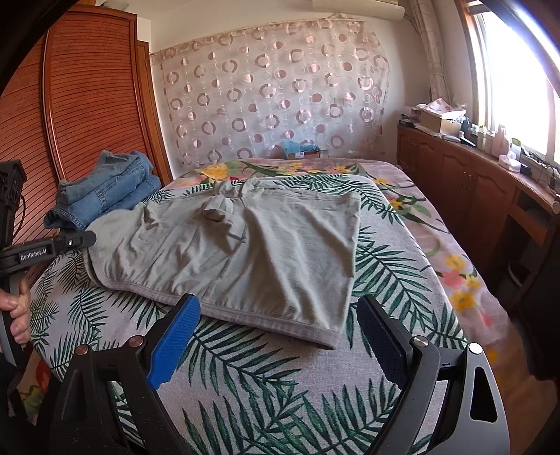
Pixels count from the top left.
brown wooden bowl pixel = Not in this picture
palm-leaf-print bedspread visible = True
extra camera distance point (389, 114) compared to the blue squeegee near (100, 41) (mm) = Can't see any blue squeegee
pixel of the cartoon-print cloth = Not in this picture
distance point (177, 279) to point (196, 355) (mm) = 89
